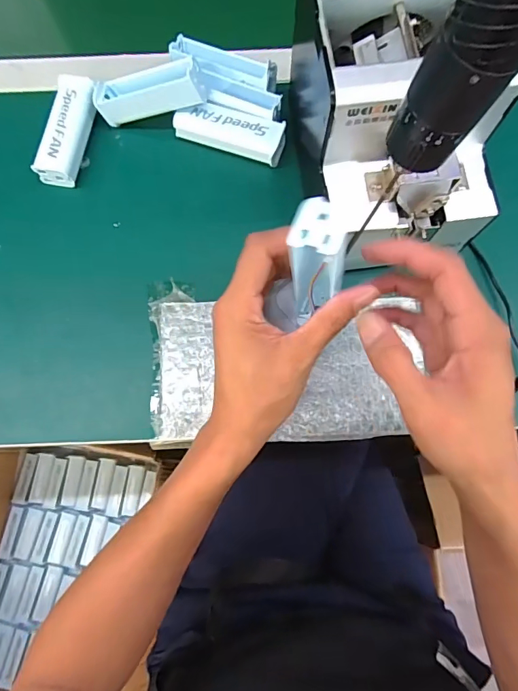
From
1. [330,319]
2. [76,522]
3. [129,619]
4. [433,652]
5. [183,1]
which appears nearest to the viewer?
[330,319]

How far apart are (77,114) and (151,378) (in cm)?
25.7

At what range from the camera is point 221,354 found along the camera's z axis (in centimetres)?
28.3

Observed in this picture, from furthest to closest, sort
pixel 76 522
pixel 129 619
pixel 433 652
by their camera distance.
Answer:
pixel 76 522
pixel 433 652
pixel 129 619

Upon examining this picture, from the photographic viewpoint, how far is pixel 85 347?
388mm

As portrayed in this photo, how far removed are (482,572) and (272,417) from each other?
173mm

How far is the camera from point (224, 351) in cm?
28.0

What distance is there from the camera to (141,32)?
7.680 ft

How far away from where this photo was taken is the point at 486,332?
233 millimetres

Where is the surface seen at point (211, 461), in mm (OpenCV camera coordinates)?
(-32, 79, 296)

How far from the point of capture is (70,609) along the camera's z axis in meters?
0.309

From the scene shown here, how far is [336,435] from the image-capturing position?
0.356m

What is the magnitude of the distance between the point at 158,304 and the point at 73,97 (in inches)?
8.45

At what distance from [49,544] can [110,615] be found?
0.704 metres

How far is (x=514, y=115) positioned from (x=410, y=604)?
499 mm

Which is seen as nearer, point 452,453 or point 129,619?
point 452,453

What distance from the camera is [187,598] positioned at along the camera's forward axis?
45.3 centimetres

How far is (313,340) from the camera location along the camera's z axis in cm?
27.6

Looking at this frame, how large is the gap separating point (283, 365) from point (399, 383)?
0.075 m

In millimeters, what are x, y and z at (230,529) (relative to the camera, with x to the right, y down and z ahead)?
(-28, 179, 422)

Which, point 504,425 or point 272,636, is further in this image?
point 272,636

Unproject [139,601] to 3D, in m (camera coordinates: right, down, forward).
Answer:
(-0.086, 0.182, 0.309)

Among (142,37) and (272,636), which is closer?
(272,636)
